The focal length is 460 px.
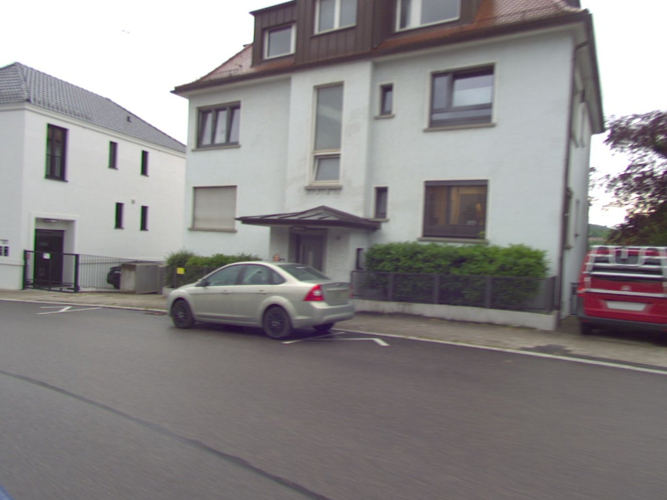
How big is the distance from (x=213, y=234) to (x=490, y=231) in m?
10.1

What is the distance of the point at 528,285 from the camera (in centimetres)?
1039

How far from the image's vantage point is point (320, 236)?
13771 mm

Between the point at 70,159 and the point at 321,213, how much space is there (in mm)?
14156

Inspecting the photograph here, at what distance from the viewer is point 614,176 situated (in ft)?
67.9

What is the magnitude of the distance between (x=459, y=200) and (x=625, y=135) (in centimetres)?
887

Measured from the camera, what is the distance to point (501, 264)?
10776 mm

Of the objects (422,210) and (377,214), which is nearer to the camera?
(422,210)

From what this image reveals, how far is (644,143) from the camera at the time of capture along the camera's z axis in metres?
16.0

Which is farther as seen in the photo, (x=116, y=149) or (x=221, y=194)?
(x=116, y=149)

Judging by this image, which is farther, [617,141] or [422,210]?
[617,141]

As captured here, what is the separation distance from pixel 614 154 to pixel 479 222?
10.6 m

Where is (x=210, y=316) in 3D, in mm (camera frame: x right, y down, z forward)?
(-2523, 1326, 9609)

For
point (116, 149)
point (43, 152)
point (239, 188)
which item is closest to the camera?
point (239, 188)

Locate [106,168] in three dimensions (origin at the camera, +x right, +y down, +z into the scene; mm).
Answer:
(-11216, -3940, 23182)

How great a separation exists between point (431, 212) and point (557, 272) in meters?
3.68

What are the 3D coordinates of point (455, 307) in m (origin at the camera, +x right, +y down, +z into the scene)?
(2.98, 1.38, 11.18)

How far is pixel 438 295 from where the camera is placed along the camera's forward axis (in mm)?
12614

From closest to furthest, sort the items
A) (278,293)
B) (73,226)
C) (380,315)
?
(278,293)
(380,315)
(73,226)

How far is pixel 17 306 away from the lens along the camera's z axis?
577 inches

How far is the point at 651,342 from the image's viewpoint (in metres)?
8.82

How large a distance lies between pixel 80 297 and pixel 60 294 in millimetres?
1766

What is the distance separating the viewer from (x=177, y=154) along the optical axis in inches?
1100
